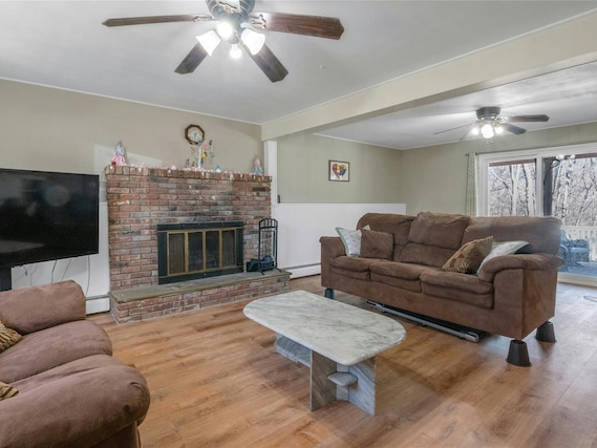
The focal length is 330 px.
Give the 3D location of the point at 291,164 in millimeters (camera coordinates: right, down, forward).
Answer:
(-111, -949, 5311)

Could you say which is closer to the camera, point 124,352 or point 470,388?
point 470,388

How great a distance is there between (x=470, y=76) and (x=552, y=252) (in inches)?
64.5

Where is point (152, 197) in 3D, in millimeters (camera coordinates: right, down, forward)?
(-1652, -298, 3850)

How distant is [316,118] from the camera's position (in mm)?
4007

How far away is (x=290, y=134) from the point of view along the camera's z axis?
451 centimetres

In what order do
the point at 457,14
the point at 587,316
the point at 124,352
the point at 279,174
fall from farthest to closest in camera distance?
the point at 279,174 → the point at 587,316 → the point at 124,352 → the point at 457,14

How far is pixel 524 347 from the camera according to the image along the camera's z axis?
7.88 ft

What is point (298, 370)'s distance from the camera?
2.37 metres

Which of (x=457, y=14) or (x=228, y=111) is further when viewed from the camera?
(x=228, y=111)

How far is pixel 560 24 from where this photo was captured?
2094 mm

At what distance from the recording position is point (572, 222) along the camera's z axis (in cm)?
493

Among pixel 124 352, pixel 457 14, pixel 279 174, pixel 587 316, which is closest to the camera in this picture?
pixel 457 14

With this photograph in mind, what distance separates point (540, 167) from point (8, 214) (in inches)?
258

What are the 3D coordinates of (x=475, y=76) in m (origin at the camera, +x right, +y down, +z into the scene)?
(1.36, -1.13, 2.52)

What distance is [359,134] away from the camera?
18.4ft

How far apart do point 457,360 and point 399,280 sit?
915mm

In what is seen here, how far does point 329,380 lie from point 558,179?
200 inches

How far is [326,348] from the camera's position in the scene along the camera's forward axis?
174cm

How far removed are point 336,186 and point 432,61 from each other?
3.33 meters

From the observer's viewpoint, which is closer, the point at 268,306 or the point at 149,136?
the point at 268,306

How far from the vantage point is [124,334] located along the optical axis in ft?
10.1

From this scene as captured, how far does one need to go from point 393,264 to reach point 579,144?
370 centimetres
